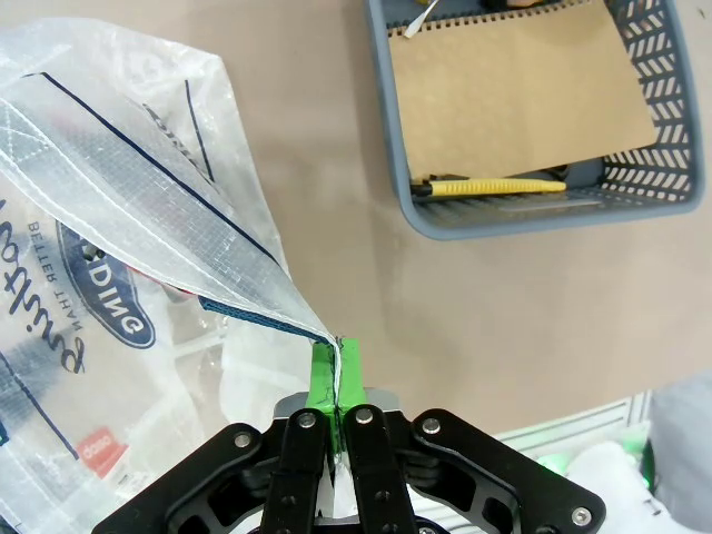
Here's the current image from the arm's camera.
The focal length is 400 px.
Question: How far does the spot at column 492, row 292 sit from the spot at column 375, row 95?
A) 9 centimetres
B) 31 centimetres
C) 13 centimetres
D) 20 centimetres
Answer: D

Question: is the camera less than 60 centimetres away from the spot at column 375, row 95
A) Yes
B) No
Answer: A

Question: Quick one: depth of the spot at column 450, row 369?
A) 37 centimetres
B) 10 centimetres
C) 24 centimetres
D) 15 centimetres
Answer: A

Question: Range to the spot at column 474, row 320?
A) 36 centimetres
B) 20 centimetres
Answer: A

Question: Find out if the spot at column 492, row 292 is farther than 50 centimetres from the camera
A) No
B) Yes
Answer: A

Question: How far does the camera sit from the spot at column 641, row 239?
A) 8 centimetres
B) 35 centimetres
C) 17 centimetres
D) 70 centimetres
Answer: B

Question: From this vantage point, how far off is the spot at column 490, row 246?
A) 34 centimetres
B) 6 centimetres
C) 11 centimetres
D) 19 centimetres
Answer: A

